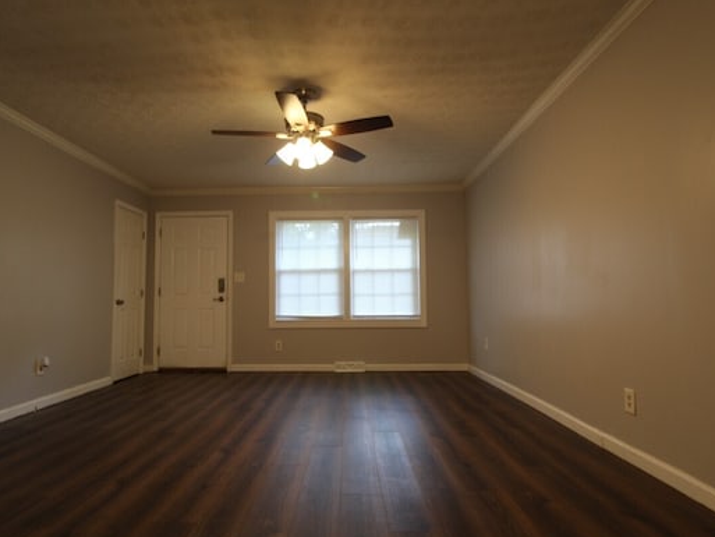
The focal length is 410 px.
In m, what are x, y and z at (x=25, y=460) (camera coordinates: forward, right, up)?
(2.23, -1.89, -1.09)

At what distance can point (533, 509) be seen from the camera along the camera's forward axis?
181 cm

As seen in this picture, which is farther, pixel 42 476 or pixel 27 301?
pixel 27 301

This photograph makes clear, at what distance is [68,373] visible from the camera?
3690 mm

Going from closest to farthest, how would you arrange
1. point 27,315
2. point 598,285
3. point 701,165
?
point 701,165 < point 598,285 < point 27,315

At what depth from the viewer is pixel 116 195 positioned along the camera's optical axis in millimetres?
4553

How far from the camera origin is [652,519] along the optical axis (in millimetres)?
1749

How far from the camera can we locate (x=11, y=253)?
10.0ft

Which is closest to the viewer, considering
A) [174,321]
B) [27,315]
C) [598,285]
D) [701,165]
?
[701,165]

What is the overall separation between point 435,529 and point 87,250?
13.3ft

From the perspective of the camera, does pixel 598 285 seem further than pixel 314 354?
No

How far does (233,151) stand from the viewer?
4009mm

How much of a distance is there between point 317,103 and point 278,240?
2.57 metres

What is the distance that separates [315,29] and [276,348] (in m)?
3.87

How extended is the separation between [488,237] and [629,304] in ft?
7.53

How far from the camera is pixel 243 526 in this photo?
163 centimetres

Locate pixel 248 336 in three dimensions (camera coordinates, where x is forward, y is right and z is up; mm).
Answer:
(5226, -1413, -879)

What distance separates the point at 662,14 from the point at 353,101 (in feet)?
5.93

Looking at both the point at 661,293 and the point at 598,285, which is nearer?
the point at 661,293

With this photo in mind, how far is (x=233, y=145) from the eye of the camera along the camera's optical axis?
12.7 feet

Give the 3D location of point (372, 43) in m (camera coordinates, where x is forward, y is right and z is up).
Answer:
(2.40, 0.08, 1.31)

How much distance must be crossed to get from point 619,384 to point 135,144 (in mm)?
4250

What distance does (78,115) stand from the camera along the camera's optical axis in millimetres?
3154
